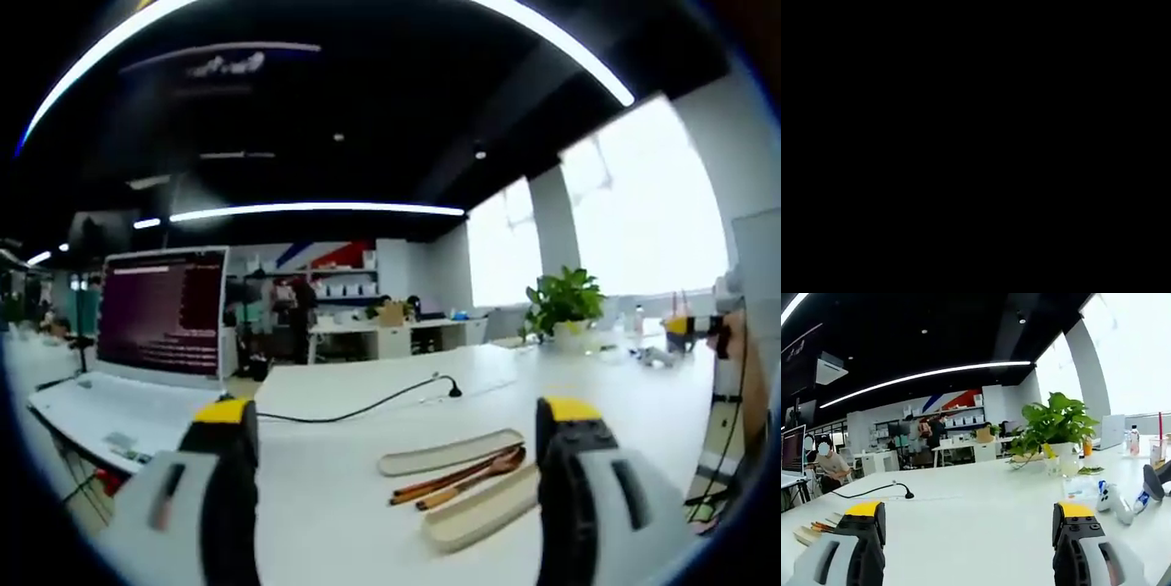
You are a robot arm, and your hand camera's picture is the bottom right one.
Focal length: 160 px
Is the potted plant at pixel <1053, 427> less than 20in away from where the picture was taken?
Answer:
No
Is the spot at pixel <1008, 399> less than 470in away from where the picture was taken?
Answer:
Yes
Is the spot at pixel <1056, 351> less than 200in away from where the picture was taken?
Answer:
Yes
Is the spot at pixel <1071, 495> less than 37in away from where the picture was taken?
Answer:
Yes
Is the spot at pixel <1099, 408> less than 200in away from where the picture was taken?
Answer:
Yes
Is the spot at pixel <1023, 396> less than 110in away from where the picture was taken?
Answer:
No
